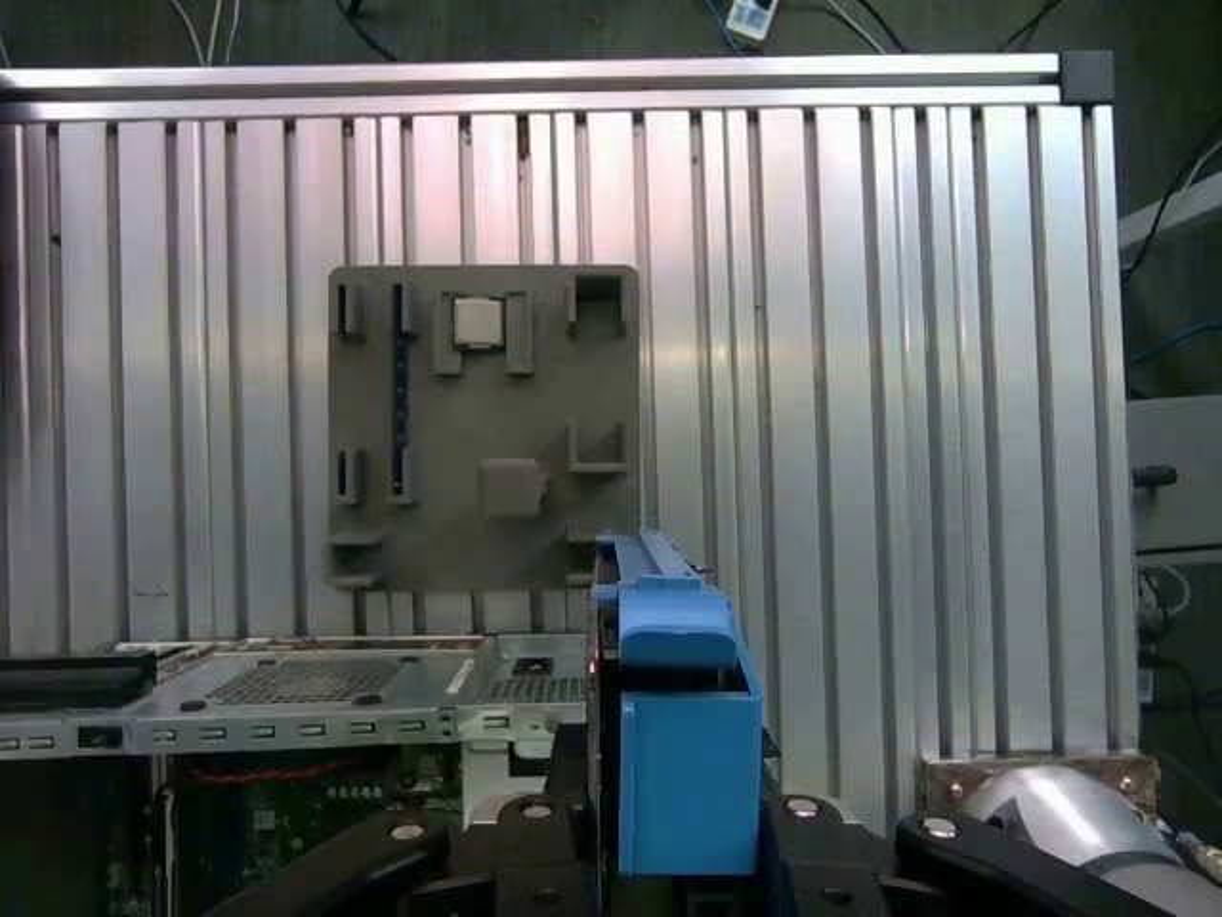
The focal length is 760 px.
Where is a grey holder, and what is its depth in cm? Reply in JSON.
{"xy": [482, 423], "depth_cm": 50.7}
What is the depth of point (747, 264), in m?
0.525
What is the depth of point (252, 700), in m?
0.357
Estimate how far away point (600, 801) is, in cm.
11.5
